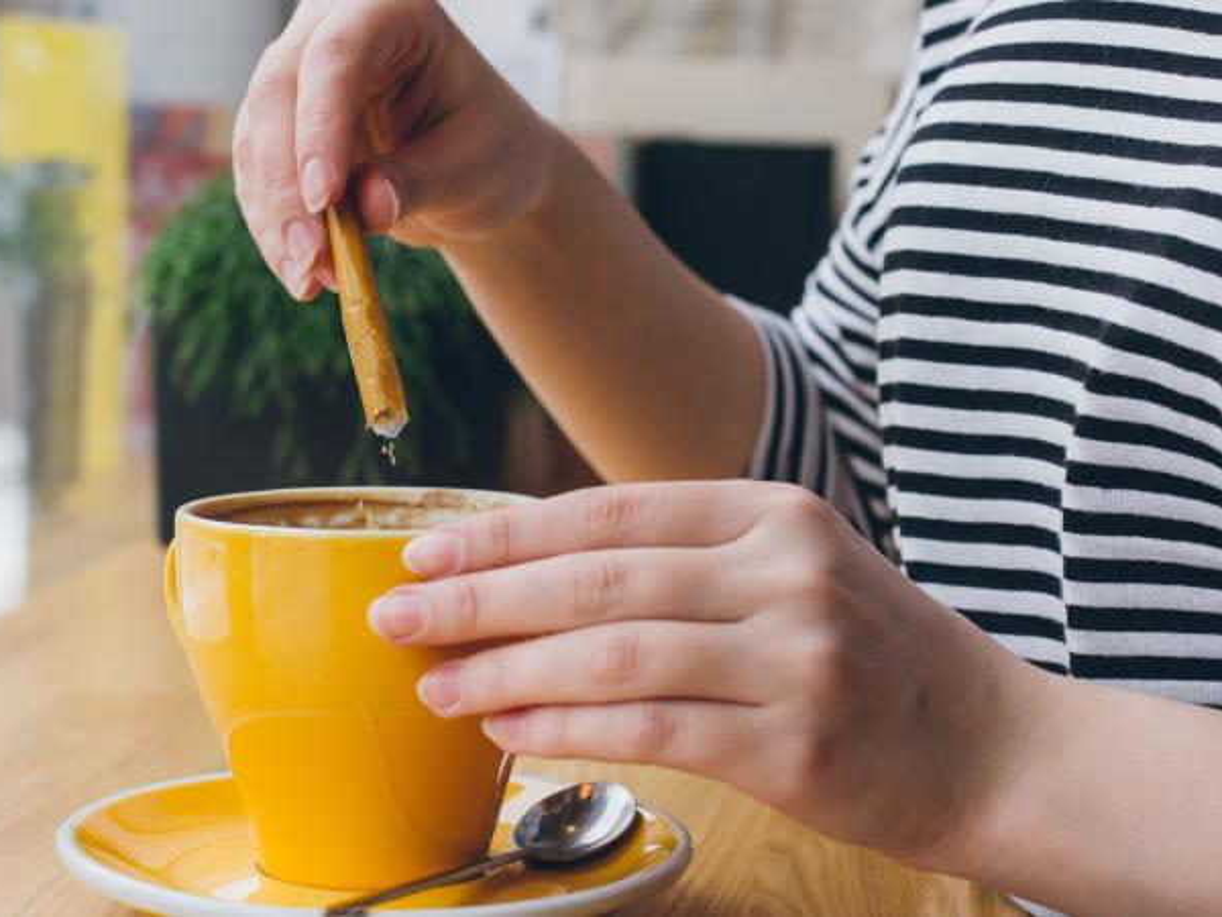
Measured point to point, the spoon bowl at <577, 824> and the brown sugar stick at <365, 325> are 14 cm apart.
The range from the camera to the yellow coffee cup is 60 cm.
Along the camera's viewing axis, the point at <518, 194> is 83 cm out.
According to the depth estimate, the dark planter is 109 cm from the camera.
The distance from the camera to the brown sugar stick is 65 cm.
